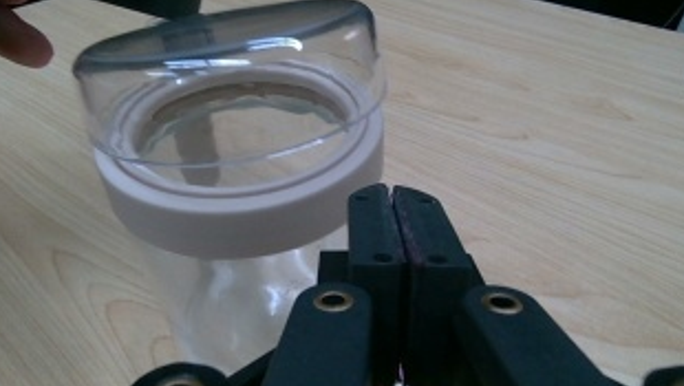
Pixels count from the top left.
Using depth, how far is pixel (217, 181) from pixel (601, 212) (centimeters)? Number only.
20.3
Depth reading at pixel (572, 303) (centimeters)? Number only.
19.6
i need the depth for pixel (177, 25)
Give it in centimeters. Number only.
15.2
